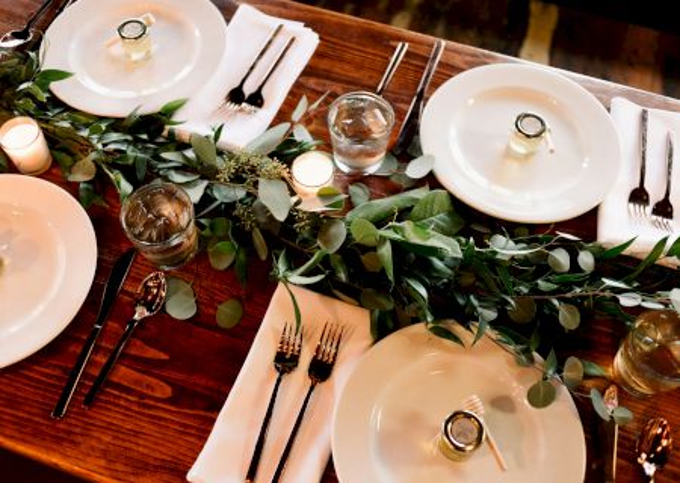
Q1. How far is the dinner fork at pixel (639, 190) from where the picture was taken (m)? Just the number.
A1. 1.30

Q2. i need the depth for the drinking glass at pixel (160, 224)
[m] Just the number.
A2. 1.25

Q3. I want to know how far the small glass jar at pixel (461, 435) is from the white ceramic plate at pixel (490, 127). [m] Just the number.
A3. 0.43

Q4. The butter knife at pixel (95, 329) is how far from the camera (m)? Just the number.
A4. 1.22

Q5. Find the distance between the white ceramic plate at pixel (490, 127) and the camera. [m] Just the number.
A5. 1.36

